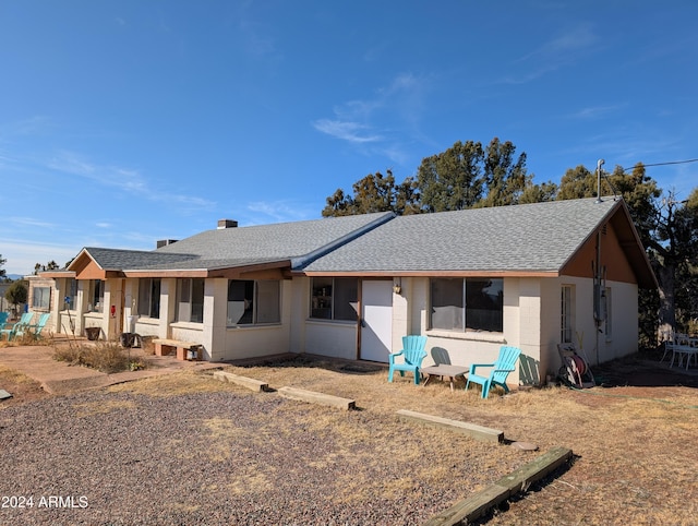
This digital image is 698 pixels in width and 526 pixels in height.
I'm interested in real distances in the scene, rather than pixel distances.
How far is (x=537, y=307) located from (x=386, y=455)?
5327 millimetres

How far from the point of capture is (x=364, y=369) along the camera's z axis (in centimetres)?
1123

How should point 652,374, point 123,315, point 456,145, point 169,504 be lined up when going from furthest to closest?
point 456,145 > point 123,315 > point 652,374 > point 169,504

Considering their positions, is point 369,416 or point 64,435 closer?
point 64,435

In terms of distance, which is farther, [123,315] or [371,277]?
[123,315]

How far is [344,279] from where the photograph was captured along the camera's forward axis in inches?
508

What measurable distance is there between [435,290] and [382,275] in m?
1.38

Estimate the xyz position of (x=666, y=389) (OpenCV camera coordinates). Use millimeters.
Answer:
(6968, 2761, 9672)

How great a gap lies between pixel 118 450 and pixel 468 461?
13.7 ft

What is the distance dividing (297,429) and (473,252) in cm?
628

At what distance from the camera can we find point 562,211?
12367 millimetres

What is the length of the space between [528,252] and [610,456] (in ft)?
16.6

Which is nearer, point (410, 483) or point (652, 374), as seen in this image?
point (410, 483)

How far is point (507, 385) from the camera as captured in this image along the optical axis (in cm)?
923

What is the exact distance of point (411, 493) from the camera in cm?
422

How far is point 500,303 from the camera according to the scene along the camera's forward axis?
32.3 ft

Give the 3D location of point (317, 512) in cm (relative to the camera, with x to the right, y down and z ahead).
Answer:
(-27, 216, 383)

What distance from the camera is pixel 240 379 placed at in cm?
913

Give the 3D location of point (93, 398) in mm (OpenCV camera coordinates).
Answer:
(-4526, 2403, 7809)

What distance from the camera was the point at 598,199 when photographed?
12.3m

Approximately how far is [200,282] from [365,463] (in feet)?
30.0

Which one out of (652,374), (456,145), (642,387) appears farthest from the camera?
(456,145)

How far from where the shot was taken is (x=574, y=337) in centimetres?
1094
